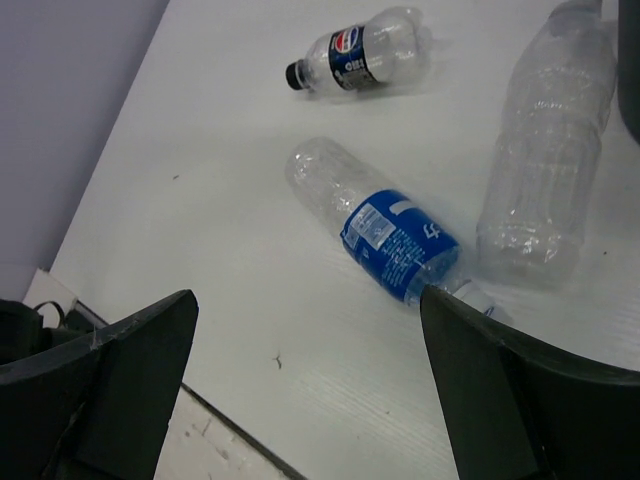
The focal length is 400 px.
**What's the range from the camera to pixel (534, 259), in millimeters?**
243

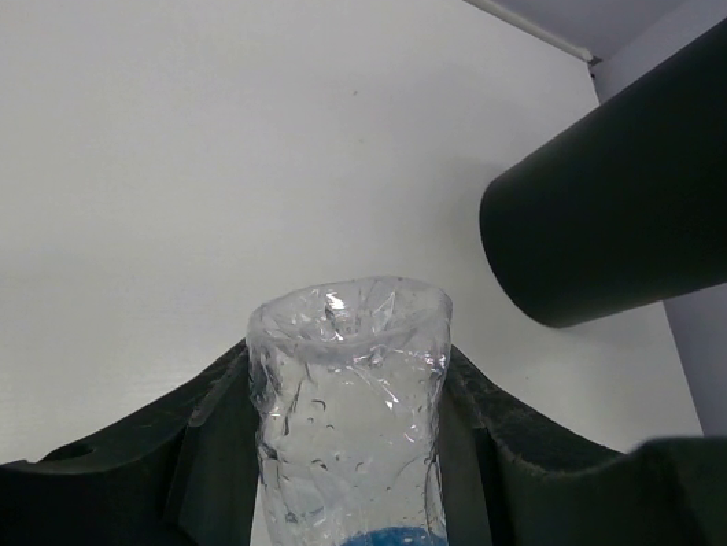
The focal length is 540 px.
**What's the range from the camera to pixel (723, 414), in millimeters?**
670

